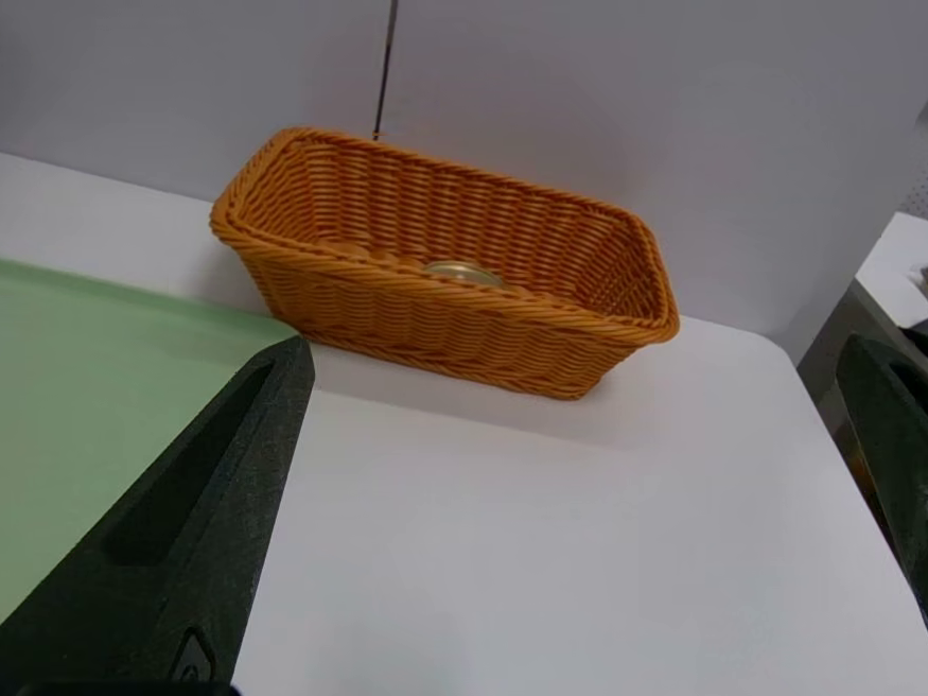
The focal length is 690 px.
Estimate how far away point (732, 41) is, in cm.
49.3
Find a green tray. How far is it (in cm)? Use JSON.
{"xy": [24, 375], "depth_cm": 37.6}
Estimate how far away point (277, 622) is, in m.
0.307
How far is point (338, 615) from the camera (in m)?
0.318
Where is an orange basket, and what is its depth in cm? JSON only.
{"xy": [340, 210], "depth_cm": 54.9}
